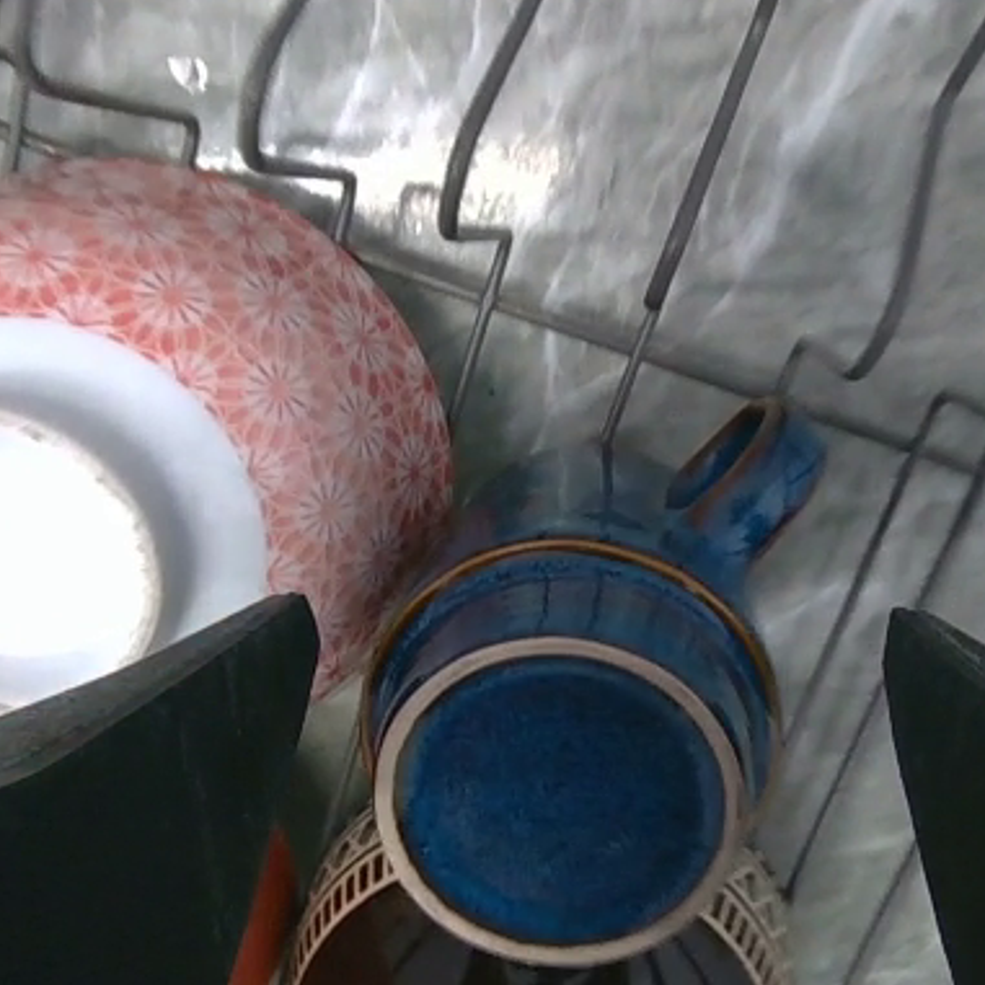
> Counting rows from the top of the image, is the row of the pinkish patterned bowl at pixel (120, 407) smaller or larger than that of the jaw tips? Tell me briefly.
The row number is smaller for the pinkish patterned bowl at pixel (120, 407).
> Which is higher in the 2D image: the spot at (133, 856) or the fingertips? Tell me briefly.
The fingertips are higher in the 2D image.
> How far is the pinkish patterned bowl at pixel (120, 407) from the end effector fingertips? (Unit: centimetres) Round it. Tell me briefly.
Something like 8 centimetres.
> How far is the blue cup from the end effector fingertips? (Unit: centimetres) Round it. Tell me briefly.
Something like 2 centimetres.
